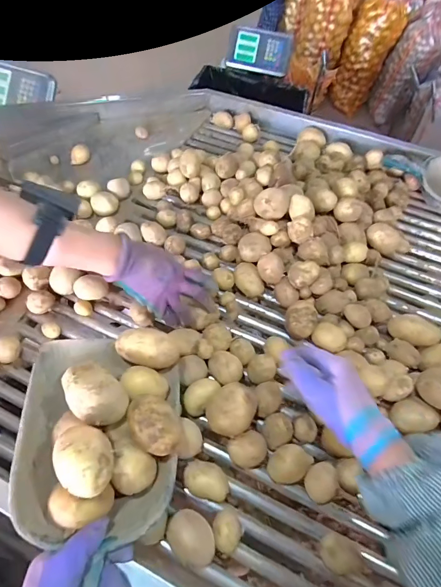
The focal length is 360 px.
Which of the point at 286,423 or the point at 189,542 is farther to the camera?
the point at 286,423

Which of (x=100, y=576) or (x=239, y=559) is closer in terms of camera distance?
(x=100, y=576)

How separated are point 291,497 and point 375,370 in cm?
20.7

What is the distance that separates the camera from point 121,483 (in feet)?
1.280

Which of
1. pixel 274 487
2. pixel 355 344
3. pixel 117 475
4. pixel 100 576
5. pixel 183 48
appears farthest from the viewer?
pixel 183 48

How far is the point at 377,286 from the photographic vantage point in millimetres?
649

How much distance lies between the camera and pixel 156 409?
39.9 centimetres

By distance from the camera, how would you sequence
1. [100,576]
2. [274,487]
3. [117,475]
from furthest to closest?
1. [274,487]
2. [117,475]
3. [100,576]

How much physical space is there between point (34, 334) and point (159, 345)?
280 mm

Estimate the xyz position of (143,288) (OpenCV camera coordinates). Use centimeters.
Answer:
(-10.9, -0.6, 50.5)

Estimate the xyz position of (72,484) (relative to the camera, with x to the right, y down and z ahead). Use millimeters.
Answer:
(-140, 181, 341)

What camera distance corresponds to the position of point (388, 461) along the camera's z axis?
32.9 centimetres

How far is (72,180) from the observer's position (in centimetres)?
79.6

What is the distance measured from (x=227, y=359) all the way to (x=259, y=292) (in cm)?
15.4

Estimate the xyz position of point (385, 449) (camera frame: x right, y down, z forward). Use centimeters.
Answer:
(15.4, 14.6, 33.5)

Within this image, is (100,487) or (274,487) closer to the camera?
(100,487)

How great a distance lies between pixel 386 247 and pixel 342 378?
0.403 meters

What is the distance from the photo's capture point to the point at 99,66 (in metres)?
1.381

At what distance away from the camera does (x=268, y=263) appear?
61.2 centimetres

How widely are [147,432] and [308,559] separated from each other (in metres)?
0.257

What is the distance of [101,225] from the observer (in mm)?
680

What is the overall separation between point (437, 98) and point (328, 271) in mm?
1408

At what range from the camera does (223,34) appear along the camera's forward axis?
1.438m
